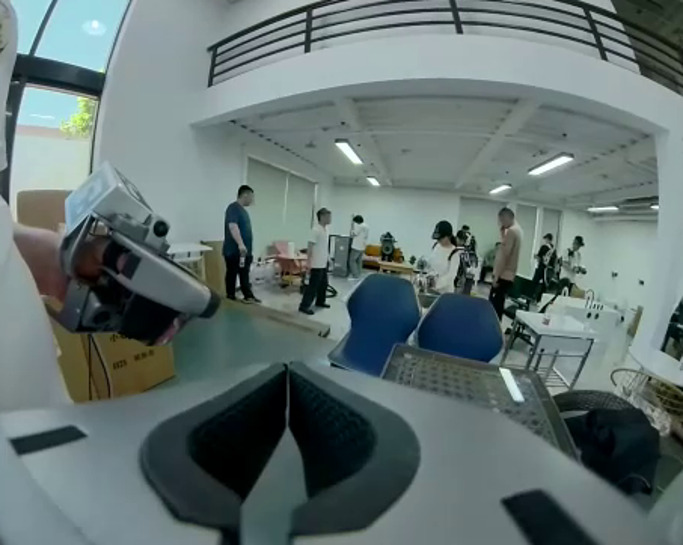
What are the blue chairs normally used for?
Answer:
They are normally used for sitting on.
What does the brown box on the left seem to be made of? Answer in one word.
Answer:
Cardboard
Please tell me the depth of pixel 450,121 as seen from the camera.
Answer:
approx. 256 cm
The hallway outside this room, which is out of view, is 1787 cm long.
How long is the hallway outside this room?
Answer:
1787 cm
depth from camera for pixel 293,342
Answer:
approx. 214 cm
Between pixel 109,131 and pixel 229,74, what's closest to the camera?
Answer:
pixel 109,131
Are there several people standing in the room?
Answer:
Yes, several people are standing in the room.
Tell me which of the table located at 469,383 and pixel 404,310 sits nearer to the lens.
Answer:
the table located at 469,383
